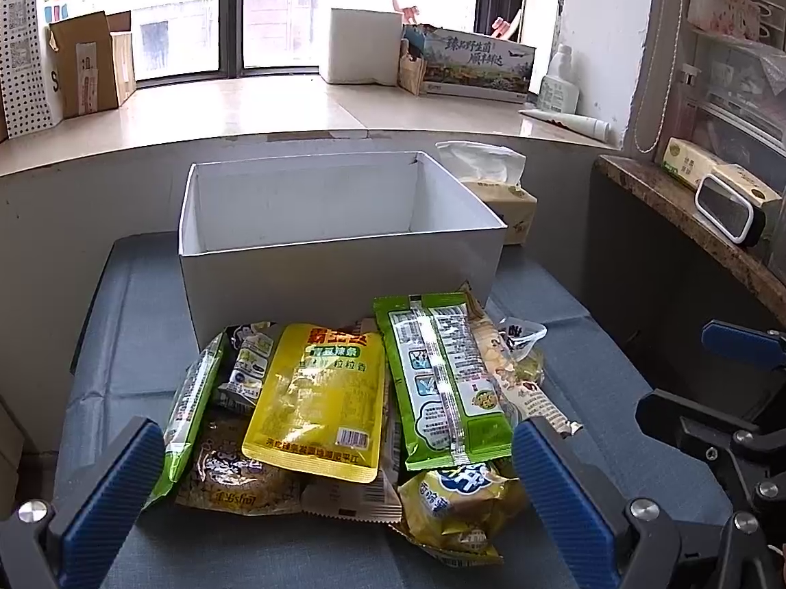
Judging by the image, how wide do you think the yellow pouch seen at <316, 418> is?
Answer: Just about 8.6 cm.
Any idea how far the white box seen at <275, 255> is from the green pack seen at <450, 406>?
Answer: Straight line: 17.1 cm.
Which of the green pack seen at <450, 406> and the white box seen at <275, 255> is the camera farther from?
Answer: The more distant is the white box.
